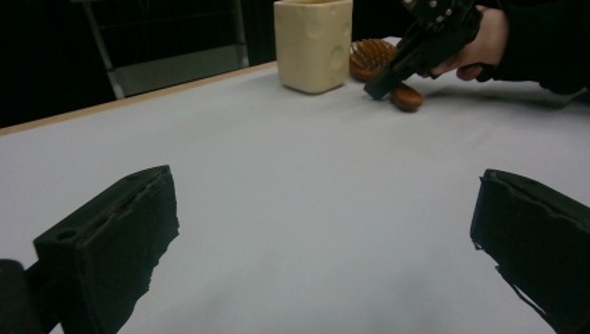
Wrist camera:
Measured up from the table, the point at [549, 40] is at 3 inches.
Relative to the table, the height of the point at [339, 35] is 3 inches.
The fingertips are 3 inches off the table.
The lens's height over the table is 6 inches.
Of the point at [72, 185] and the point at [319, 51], the point at [319, 51] is higher.
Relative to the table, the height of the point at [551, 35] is 3 inches.
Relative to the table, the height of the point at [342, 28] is 3 inches.
